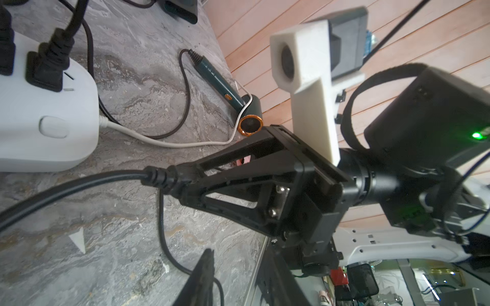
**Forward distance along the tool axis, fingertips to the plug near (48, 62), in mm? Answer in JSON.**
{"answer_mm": 77}

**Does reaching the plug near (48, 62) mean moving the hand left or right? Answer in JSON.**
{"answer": "left"}

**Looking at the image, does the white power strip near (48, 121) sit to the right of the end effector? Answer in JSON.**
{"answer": false}

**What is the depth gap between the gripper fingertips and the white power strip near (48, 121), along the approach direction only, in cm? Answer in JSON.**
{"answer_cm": 6.4}

